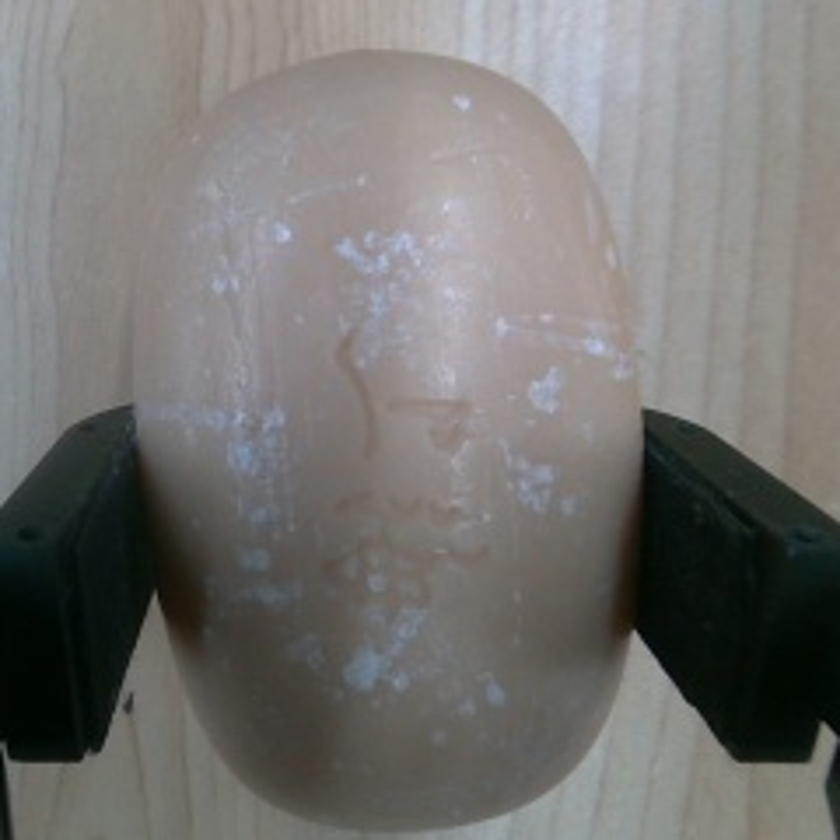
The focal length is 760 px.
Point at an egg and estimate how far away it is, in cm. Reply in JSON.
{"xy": [386, 351], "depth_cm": 7.0}
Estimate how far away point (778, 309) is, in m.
0.12
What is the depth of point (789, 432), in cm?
12.5
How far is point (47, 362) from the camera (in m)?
0.12
